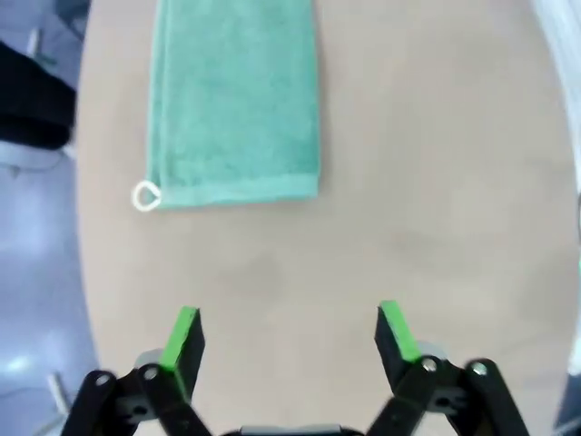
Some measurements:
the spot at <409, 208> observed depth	30.2cm.
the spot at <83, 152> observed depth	33.7cm.
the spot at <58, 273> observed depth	132.9cm.
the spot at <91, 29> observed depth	33.3cm.
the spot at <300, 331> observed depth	31.5cm.
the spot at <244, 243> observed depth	31.9cm.
